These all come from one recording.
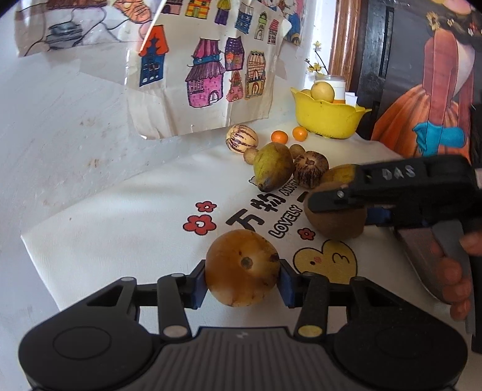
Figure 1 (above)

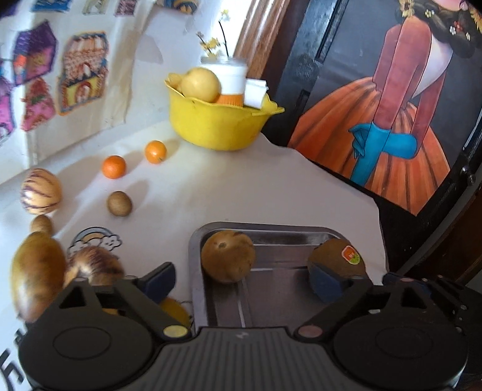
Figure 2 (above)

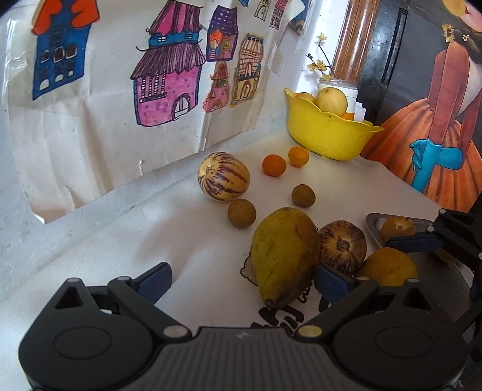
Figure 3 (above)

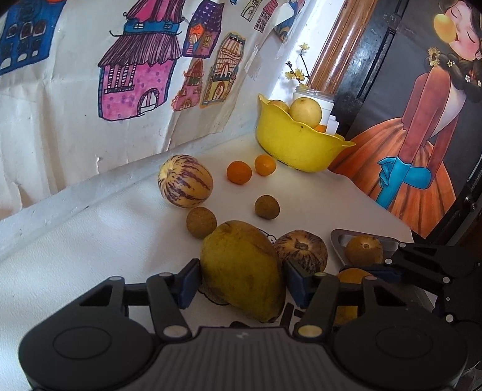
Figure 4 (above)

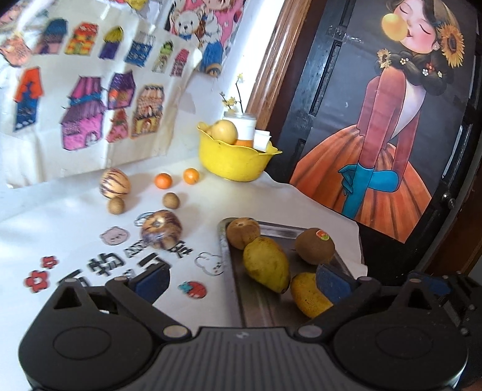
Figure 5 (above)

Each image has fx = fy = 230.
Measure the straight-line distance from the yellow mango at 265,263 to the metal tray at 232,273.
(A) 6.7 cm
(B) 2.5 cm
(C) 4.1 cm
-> (C)
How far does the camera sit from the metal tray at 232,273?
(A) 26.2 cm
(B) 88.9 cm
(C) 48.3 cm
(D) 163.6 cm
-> (A)
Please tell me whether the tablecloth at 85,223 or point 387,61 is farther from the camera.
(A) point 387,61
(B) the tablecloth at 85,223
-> (A)
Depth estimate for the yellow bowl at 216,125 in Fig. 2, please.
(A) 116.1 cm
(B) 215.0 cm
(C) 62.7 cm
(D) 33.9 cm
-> (D)
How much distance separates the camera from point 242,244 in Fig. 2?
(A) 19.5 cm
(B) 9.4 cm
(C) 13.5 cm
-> (A)
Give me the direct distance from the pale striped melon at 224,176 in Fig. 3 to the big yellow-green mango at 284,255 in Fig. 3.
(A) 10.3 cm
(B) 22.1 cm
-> (A)
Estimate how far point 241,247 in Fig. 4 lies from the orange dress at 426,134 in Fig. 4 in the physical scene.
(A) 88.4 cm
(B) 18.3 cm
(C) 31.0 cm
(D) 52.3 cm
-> (A)
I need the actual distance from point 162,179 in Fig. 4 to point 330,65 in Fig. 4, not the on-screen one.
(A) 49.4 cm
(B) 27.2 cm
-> (A)
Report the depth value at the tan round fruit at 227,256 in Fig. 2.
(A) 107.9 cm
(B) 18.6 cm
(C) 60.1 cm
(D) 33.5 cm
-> (B)
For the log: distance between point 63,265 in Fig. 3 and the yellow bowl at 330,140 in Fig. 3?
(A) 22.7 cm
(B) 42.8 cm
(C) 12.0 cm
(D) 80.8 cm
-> (B)
